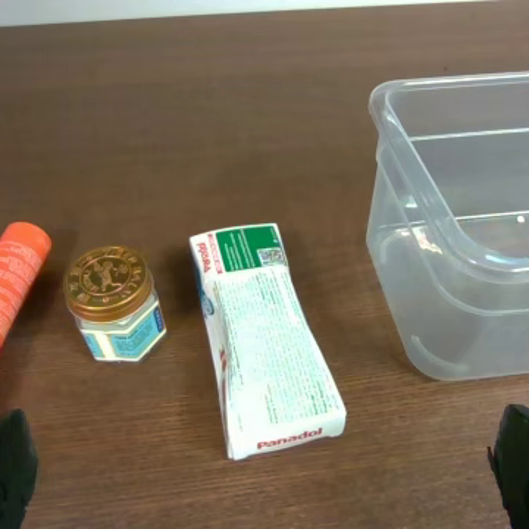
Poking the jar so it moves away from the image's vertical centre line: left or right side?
right
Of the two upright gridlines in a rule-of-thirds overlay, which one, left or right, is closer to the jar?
left
